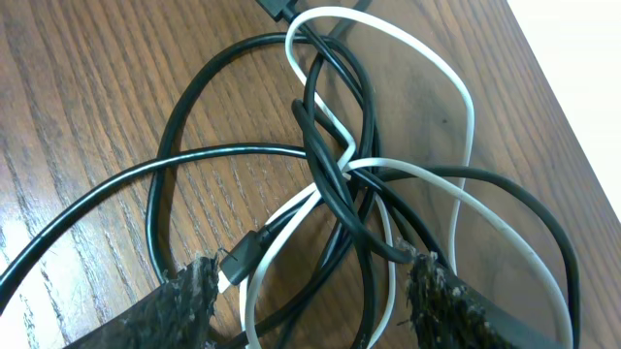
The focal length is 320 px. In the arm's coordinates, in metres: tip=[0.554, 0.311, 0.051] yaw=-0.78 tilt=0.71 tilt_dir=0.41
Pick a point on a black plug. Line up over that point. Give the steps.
Black plug: pixel (243, 257)
Going straight down, the gripper lands at: (272, 273)
Offset right in the picture ≈ -0.016 m
Offset up in the picture ≈ 0.007 m
Picture right, in the arm's axes = (cos(yaw), sin(yaw)) = (cos(-0.78), sin(-0.78)) = (0.711, -0.703)
Picture up, in the arm's axes = (-sin(yaw), cos(yaw)) = (0.703, 0.711)
Move = offset right × picture right + offset up × picture up = -0.016 × (0.711, -0.703) + 0.007 × (0.703, 0.711) = (-0.006, 0.016) m
New position = tip + move = (0.554, 0.311) + (-0.006, 0.016) = (0.548, 0.327) m
Distance to move = √((-0.006)² + 0.016²) = 0.017 m
Already lined up (within 0.02 m)? 0.017 < 0.02, so yes
